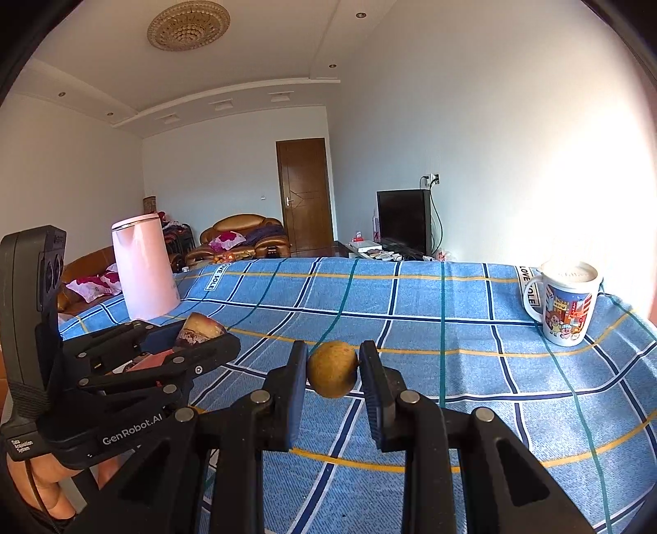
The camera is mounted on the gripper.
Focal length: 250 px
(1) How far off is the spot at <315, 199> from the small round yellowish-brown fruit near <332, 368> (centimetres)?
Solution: 456.4 centimeters
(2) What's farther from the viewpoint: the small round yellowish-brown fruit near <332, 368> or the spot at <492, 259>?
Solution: the spot at <492, 259>
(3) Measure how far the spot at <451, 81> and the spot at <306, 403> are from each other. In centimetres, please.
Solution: 174.4 centimeters
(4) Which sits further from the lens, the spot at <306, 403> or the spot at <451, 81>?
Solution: the spot at <451, 81>
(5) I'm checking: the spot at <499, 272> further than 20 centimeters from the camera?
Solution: yes
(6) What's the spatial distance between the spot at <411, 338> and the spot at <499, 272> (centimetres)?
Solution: 20.4 centimeters
